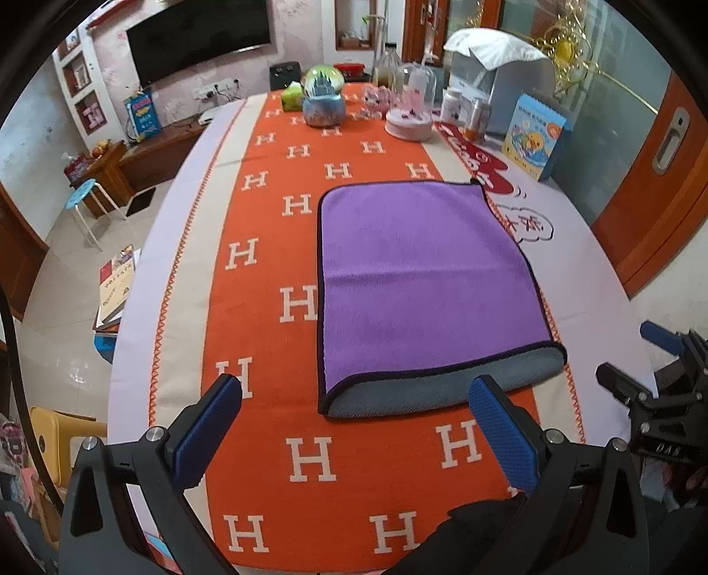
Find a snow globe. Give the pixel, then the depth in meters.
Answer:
(323, 102), 0.489 meters

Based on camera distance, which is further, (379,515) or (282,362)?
(282,362)

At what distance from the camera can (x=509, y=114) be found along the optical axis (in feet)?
1.61

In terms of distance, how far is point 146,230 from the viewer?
1444 millimetres

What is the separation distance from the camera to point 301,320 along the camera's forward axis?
306 millimetres

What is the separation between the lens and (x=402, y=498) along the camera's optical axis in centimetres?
21.0

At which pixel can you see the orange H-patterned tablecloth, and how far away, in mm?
(275, 248), 358 mm

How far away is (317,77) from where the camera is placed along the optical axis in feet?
1.48

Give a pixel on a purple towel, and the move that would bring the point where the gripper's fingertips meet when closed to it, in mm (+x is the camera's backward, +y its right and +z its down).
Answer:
(421, 274), offset (-199, 86, -65)

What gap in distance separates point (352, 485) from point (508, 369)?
203mm

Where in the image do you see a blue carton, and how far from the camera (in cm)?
(536, 137), 41.0 cm

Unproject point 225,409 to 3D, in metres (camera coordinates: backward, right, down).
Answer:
(-0.094, -0.050, 0.044)

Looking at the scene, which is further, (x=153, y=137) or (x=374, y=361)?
(x=153, y=137)

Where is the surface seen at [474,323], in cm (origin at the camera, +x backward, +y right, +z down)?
(-29.8, 14.5, 2.8)

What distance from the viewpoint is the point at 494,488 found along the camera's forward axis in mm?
206

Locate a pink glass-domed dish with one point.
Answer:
[409, 115]

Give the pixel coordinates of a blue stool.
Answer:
[80,193]

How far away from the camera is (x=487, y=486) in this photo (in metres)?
0.21

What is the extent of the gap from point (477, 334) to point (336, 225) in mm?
235

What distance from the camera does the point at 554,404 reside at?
247 mm

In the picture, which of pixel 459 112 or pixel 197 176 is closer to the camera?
pixel 197 176

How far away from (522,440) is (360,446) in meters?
0.20

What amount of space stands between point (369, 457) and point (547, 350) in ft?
0.77
